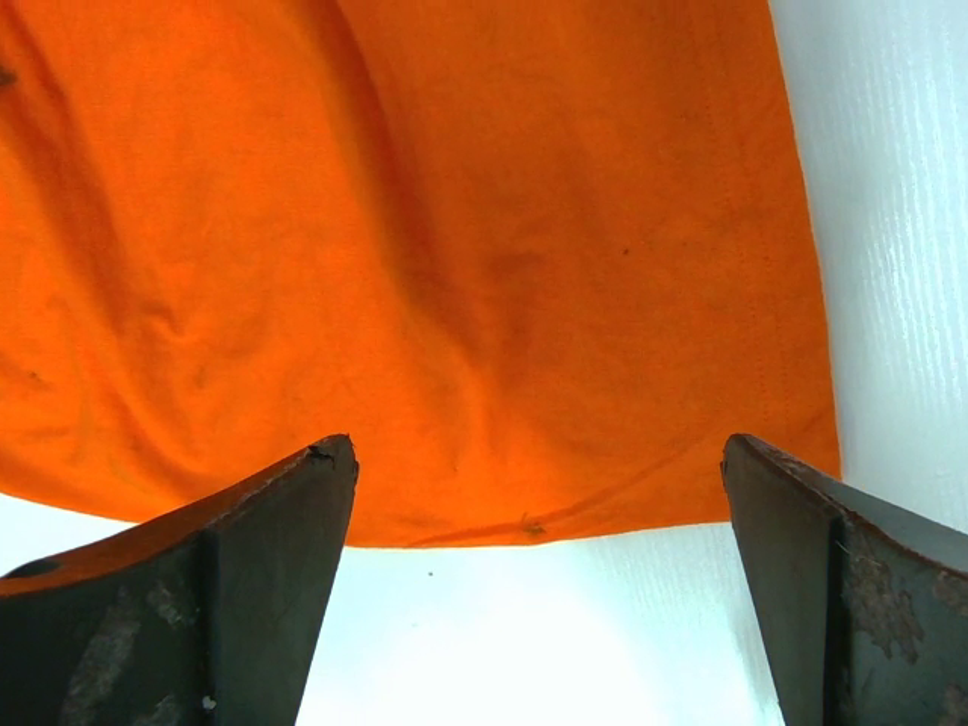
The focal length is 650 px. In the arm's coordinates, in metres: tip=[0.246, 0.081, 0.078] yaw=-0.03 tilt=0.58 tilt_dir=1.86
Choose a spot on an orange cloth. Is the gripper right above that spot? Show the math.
Orange cloth: pixel (413, 226)
Spot straight below the gripper: (586, 348)
Offset right in the image ≈ -0.057 m
Offset up in the image ≈ 0.039 m
Image right, in the arm's axes = (cos(yaw), sin(yaw)) = (cos(-0.03), sin(-0.03)) = (1.000, -0.030)
Image up, in the arm's axes = (-sin(yaw), cos(yaw)) = (0.030, 1.000)
Move = offset right · image right + offset up · image up = -0.057 · (1.000, -0.030) + 0.039 · (0.030, 1.000) = (-0.056, 0.041) m
Goal = tip + move = (0.246, 0.081) + (-0.056, 0.041) = (0.190, 0.122) m
Distance to move = √((-0.056)² + 0.041²) = 0.069 m
Lined up (within 0.02 m)? 0.069 ≥ 0.02, so no
